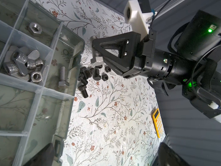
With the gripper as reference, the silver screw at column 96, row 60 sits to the left.
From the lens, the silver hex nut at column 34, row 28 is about twenty-four centimetres away.
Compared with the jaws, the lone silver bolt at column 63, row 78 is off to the left.
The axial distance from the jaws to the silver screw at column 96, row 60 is fourteen centimetres.
